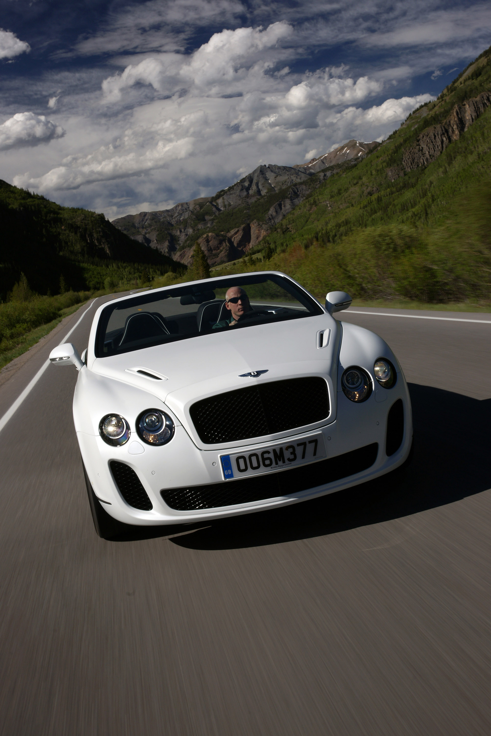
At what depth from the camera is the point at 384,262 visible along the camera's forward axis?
16.3 m

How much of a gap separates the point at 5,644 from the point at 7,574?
2.31 feet

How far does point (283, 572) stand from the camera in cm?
269

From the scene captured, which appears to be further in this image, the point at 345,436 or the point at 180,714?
the point at 345,436

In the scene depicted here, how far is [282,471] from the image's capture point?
2.87 meters

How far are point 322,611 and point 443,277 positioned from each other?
12.4m

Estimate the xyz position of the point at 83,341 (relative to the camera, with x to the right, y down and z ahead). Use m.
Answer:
(-5.03, -0.82, 17.72)

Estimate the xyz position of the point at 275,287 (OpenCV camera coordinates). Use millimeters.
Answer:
(262, -707, 5008)

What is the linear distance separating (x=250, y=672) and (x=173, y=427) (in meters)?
1.23

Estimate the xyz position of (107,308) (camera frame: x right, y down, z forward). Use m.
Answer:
(-1.15, -0.50, 4.77)

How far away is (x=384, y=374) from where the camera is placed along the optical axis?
10.5 feet

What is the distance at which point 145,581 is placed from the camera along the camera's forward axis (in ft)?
9.22

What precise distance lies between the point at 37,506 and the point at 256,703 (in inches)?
105

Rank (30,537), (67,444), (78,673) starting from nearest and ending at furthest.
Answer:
(78,673), (30,537), (67,444)

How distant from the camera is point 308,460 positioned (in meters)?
2.88

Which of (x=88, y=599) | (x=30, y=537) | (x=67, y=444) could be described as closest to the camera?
(x=88, y=599)

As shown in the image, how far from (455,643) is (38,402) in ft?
24.3

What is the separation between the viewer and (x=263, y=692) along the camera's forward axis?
1922 mm

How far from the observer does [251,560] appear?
2.84 metres

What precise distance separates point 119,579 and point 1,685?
762mm

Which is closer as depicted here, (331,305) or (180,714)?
(180,714)

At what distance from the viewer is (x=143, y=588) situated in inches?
108

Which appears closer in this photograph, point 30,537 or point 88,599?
point 88,599
